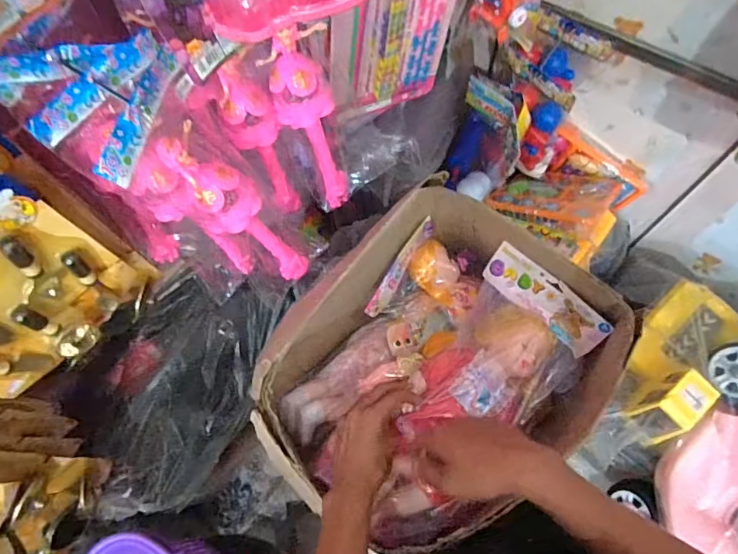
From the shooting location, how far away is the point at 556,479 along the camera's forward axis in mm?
415

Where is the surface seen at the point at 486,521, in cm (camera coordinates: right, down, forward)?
(13.2, 27.4, 54.3)

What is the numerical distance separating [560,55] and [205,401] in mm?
1090

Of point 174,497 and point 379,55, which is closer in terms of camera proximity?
point 379,55

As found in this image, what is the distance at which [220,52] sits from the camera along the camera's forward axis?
0.382 m

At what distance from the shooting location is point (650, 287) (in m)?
1.358

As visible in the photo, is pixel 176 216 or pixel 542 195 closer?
pixel 176 216

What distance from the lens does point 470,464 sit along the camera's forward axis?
0.449 m

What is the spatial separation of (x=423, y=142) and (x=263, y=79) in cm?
51.1

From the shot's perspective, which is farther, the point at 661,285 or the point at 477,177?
the point at 661,285

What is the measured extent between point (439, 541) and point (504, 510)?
0.266 ft

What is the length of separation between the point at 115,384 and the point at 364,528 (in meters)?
0.755

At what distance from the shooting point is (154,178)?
568 millimetres

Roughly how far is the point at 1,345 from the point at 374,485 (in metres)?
0.446

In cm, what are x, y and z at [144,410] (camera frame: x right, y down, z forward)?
(-44.0, 26.2, 95.7)

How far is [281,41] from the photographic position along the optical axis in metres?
0.556

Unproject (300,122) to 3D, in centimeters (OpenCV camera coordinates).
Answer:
(-9.3, -20.8, 65.1)

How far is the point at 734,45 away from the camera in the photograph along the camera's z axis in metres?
0.894

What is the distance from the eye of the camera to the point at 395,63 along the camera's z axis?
789mm

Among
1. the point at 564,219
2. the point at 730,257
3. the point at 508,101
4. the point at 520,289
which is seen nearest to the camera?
the point at 520,289

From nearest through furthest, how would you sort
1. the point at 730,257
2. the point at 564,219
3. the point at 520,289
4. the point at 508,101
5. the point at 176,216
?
the point at 176,216 < the point at 520,289 < the point at 508,101 < the point at 564,219 < the point at 730,257

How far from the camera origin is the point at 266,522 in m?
1.442

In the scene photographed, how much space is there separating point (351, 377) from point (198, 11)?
21.26 inches
